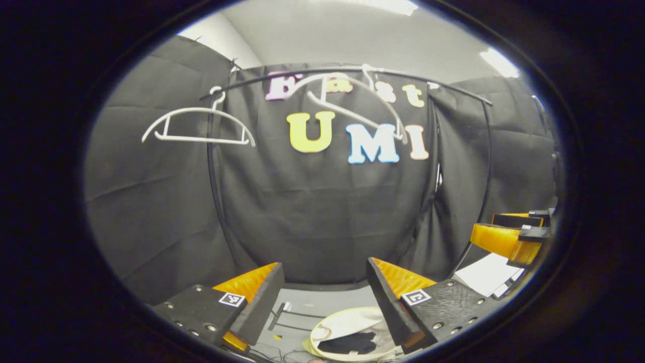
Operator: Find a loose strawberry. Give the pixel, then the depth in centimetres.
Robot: not in view
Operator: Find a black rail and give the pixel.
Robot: (352, 69)
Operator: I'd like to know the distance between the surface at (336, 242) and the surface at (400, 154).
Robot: 51.6 centimetres
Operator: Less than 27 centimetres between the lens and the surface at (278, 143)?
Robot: no
